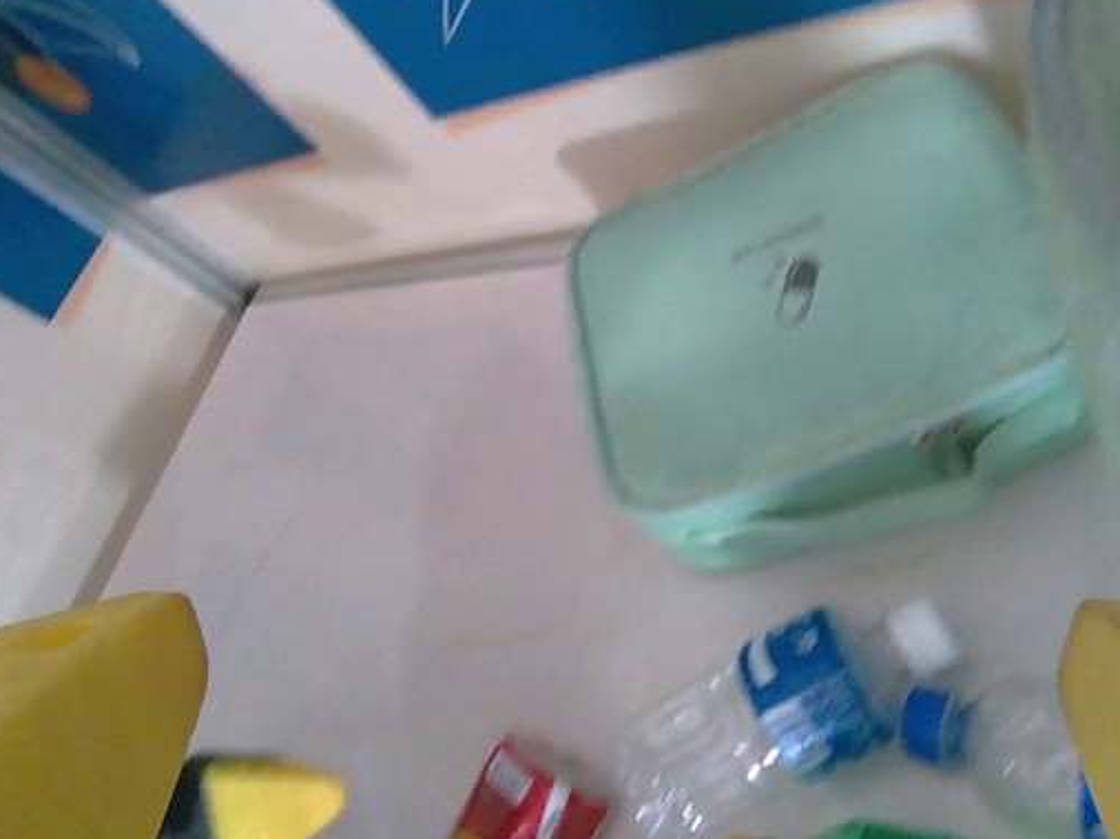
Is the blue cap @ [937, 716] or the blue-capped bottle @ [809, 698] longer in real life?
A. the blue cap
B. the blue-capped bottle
B
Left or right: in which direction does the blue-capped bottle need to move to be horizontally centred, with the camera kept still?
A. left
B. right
A
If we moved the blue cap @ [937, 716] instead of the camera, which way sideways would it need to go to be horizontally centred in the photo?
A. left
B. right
A
